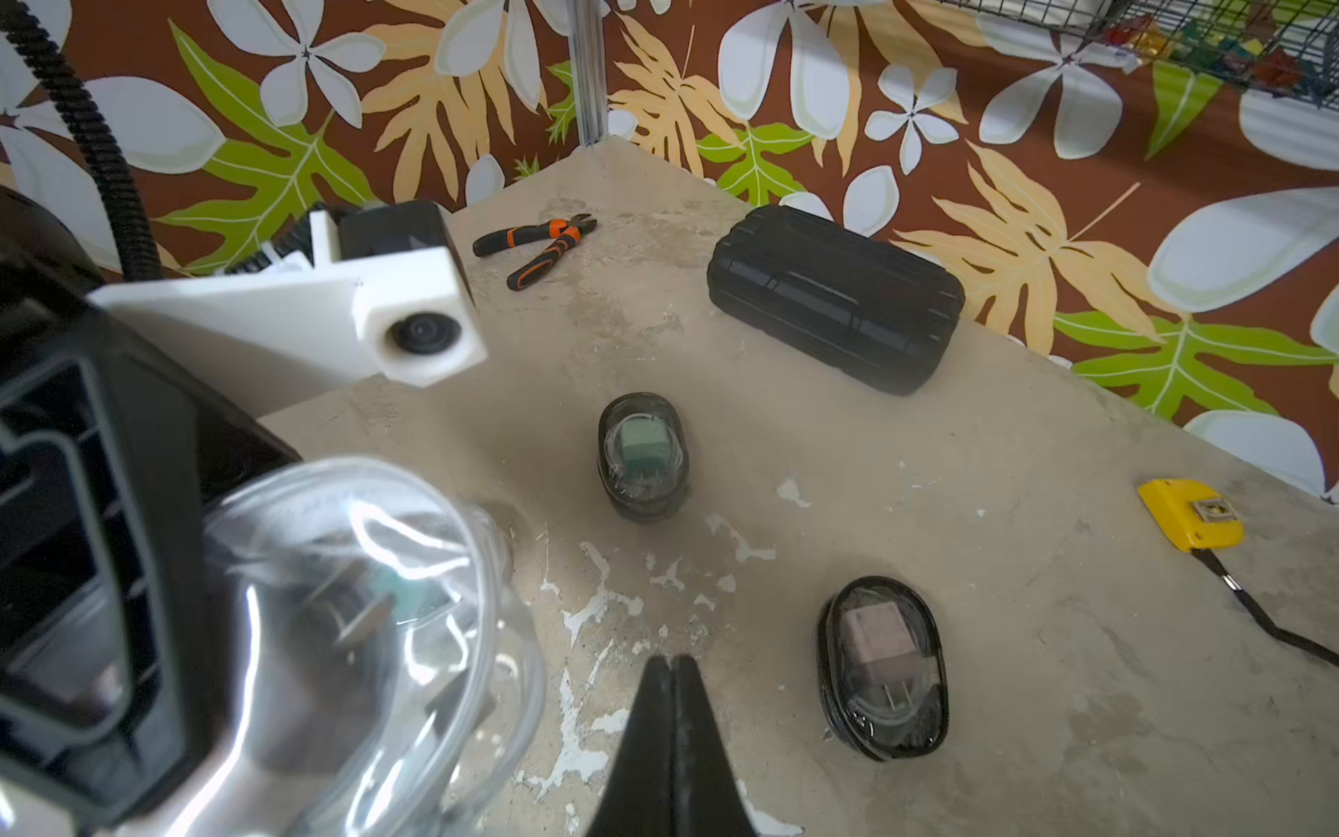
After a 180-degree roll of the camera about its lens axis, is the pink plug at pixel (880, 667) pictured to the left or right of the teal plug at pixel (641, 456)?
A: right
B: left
B
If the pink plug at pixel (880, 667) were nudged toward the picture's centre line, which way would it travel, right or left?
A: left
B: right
A
